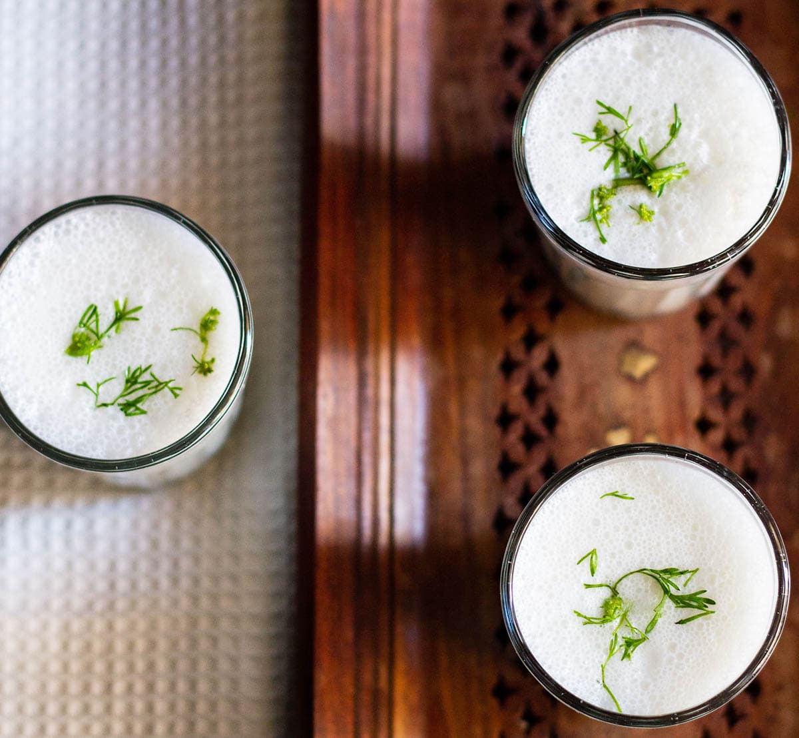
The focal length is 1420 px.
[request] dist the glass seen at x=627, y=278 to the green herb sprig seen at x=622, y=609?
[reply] approx. 8.6 cm
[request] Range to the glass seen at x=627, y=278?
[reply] approx. 37.5 cm
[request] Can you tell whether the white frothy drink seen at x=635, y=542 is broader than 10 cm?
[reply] no
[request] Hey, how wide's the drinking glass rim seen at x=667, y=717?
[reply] approx. 7.5 cm
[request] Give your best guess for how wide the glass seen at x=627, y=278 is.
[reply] approx. 6.9 cm
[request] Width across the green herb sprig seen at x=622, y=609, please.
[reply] approx. 2.5 cm
